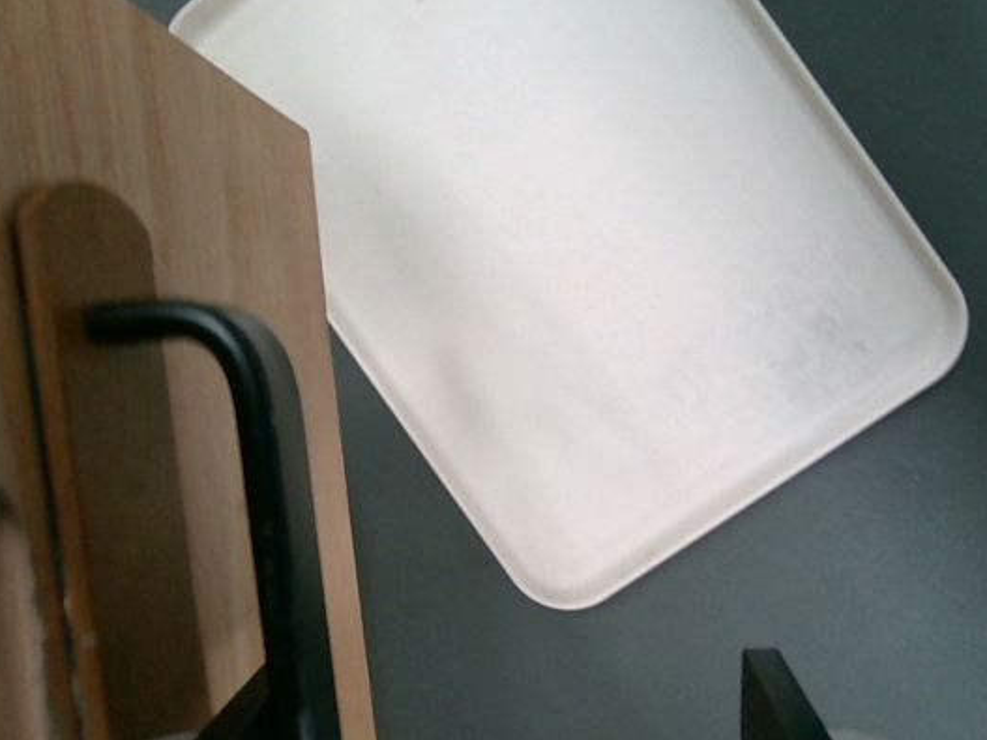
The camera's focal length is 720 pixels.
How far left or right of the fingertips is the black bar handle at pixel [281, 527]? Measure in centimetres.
Left 3.9 centimetres
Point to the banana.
Not found
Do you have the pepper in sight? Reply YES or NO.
NO
